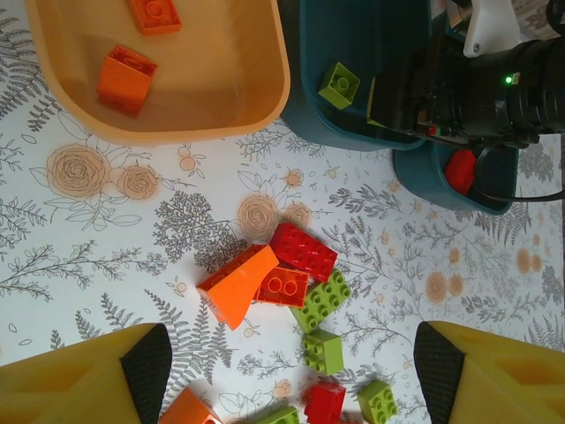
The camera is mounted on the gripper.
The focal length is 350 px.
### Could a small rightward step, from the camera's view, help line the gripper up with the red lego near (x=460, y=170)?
yes

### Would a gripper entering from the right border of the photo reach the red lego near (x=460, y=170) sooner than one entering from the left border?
yes

